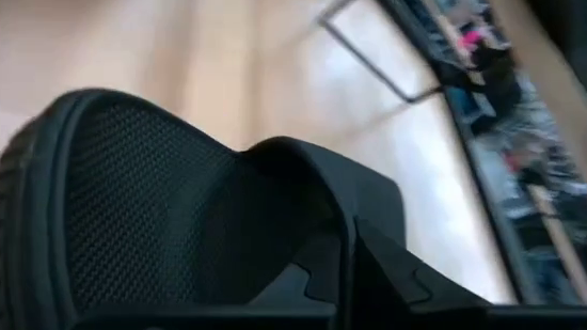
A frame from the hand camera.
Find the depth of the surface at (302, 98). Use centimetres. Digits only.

24.7

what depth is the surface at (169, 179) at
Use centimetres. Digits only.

12.4

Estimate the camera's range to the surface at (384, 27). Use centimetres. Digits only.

52.1

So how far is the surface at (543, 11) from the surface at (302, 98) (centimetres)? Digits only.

15.5

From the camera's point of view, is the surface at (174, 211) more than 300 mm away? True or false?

False.

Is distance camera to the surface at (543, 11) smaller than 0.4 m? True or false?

True.

